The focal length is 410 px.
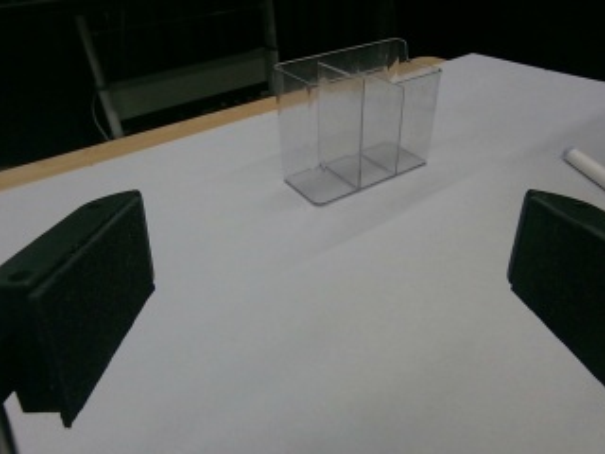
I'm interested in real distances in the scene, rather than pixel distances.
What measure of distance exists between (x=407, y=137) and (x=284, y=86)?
0.118 meters

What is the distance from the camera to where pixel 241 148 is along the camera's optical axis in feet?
1.443

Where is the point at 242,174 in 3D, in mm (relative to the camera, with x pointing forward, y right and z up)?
(396, -57, 50)

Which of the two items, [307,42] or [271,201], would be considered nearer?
[271,201]

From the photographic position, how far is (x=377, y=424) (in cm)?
19.2

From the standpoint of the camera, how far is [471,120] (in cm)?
46.5

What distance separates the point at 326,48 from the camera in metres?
2.571

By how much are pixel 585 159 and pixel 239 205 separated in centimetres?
30.2

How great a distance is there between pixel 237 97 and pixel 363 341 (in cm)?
213.2

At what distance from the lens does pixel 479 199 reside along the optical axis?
338 mm

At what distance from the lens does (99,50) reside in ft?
5.914

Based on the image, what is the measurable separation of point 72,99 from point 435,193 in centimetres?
183.1

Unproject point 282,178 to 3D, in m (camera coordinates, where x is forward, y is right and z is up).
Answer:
(0.384, -0.018, 0.045)

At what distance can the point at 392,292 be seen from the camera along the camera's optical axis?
26.0 centimetres

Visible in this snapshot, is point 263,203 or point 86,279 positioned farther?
point 263,203

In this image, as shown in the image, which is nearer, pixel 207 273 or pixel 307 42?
pixel 207 273

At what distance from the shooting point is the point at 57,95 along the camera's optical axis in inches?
67.07

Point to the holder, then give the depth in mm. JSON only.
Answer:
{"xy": [358, 118], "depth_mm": 319}
